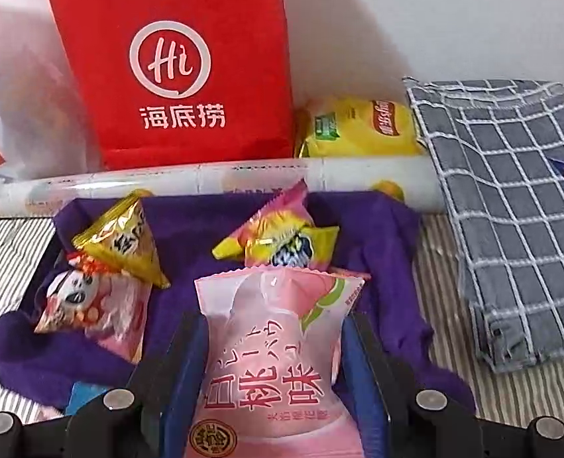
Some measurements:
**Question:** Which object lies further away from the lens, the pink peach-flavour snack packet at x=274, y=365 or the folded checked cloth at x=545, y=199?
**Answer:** folded checked cloth

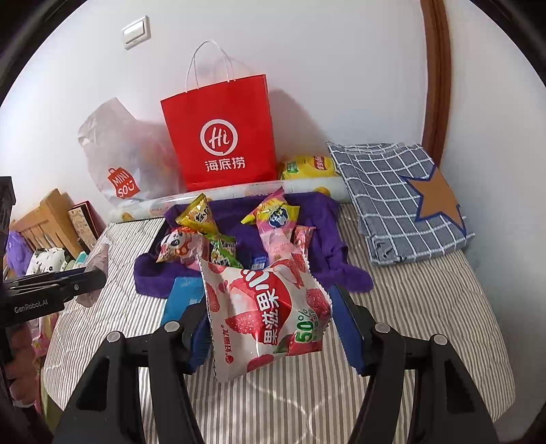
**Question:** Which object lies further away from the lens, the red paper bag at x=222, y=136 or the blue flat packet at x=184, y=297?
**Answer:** red paper bag

